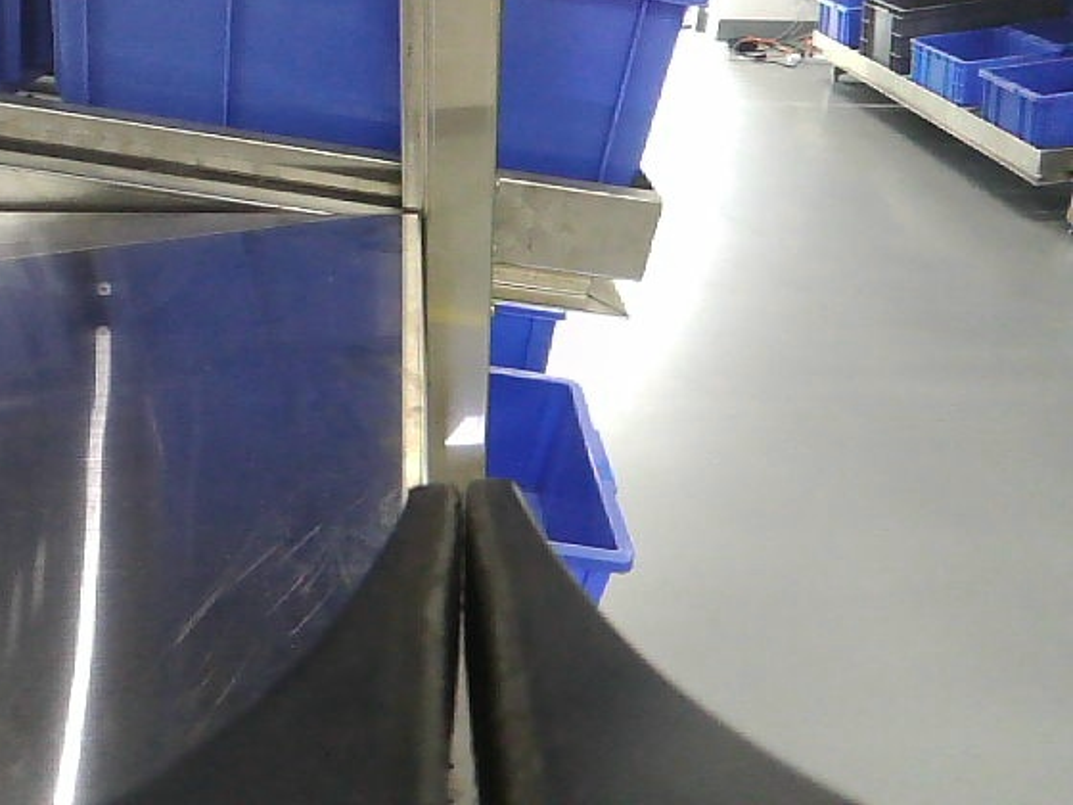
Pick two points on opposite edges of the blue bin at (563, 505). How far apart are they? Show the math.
Physical size ≈ 31.2 cm
Edges: (510, 370), (599, 596)
Size in the image = √((599 - 510)² + (596 - 370)²) = 243 px
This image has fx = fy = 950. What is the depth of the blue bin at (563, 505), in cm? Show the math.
Depth = focal length · physical size / size in the image = 950 · 31.2 / 243 = 122.0 cm
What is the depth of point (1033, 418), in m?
1.91
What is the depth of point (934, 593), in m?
1.46
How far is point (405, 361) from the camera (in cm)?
47.5
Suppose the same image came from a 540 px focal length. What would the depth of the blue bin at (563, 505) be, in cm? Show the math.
Depth = focal length · physical size / size in the image = 540 · 31.2 / 243 = 69.3 cm
